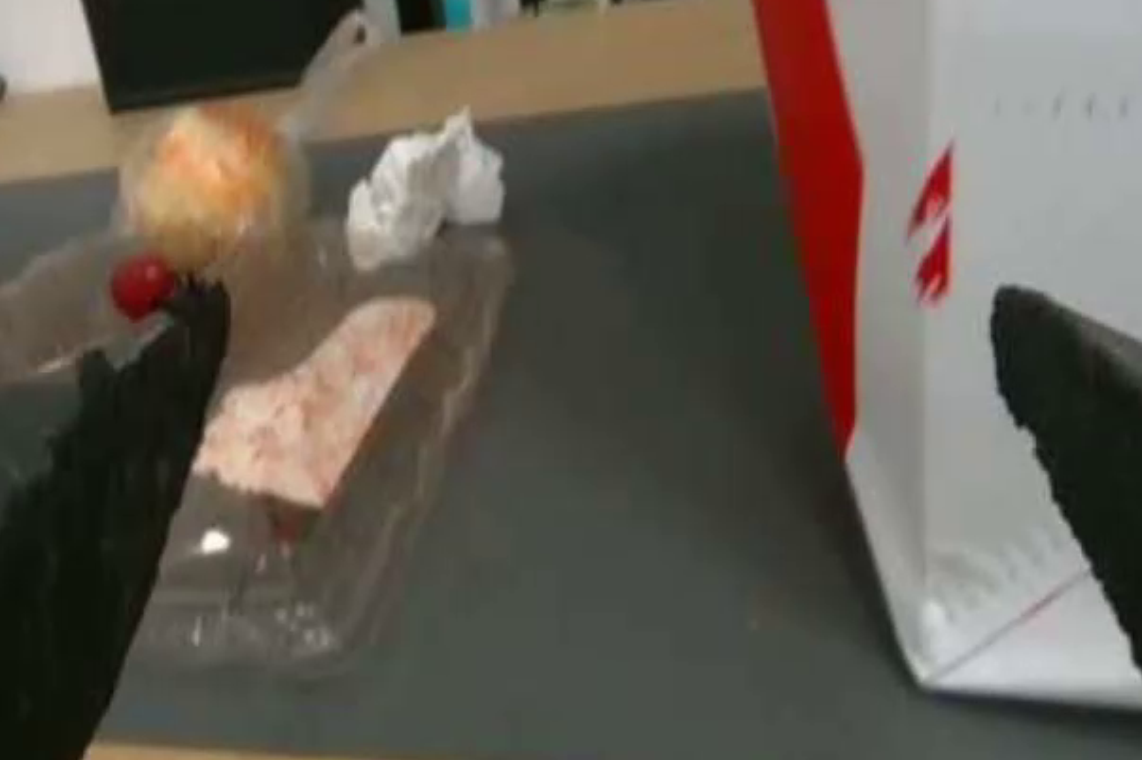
how long is the thing, the white tissue near (433, 176)
Report lengths in centimetres. Number only.
8.3
